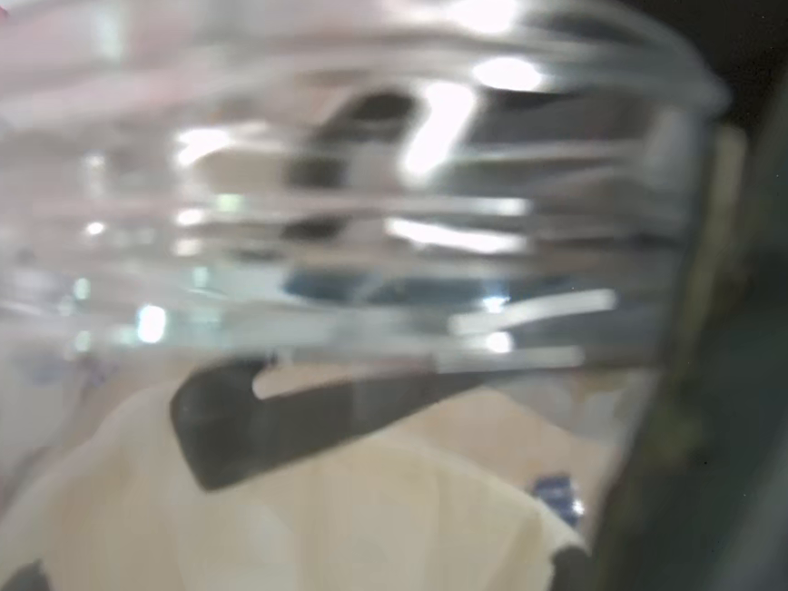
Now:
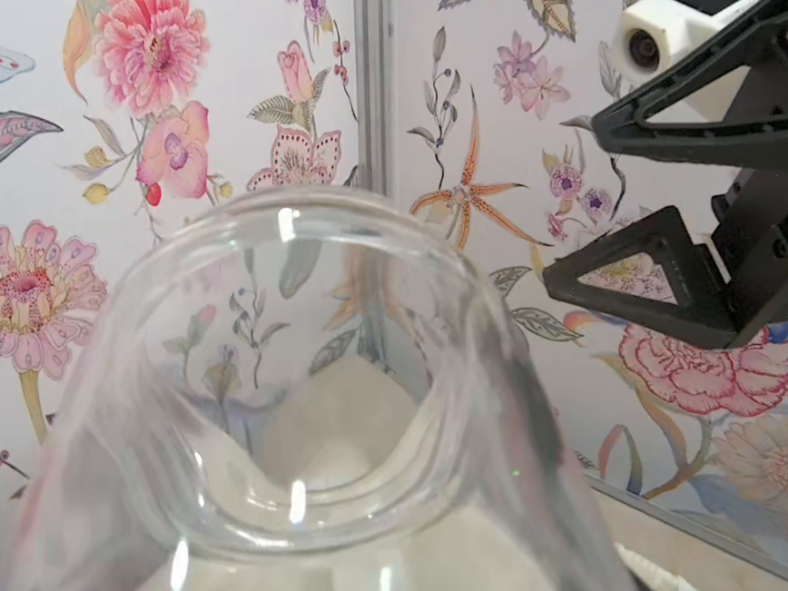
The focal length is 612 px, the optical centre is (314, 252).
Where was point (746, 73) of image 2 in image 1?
moved
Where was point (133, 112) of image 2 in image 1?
out of view
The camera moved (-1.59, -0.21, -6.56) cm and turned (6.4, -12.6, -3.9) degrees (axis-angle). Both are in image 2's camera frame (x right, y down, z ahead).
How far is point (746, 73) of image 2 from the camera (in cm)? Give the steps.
In image 1: it moved, so can't triangulate
Depth by eye ≈ 21.7 cm
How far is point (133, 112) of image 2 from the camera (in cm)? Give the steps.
In image 1: out of view, so can't triangulate
Depth by eye ≈ 59.5 cm
